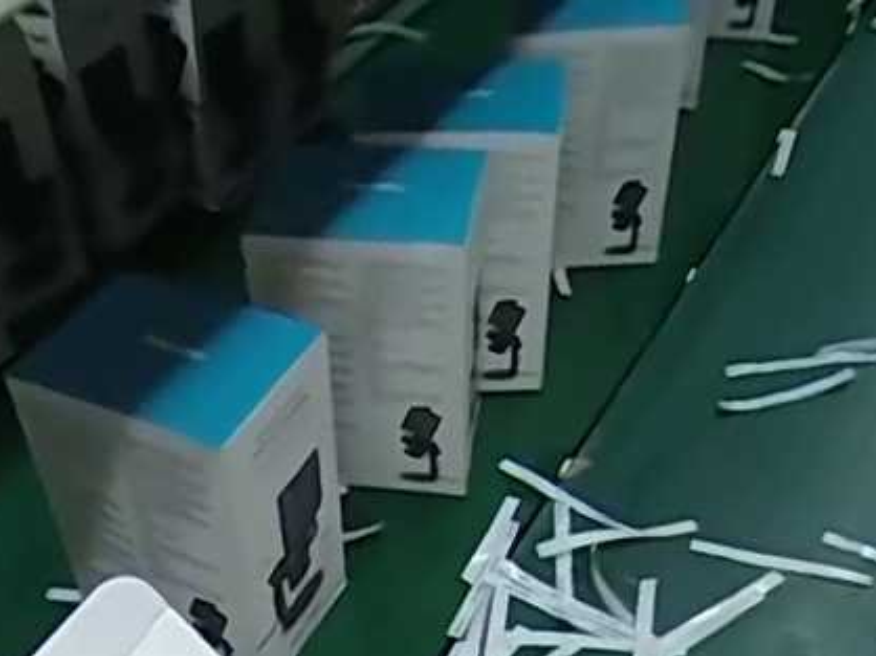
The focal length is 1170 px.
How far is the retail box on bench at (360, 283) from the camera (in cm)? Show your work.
Edge pixels: (363, 145), (363, 487)
True size ≈ 25.0 cm
Size in pixels = 487 − 145 = 342 px
Depth = focal length × true size ÷ size in pixels = 1170 × 25.0 ÷ 342 = 85.5 cm
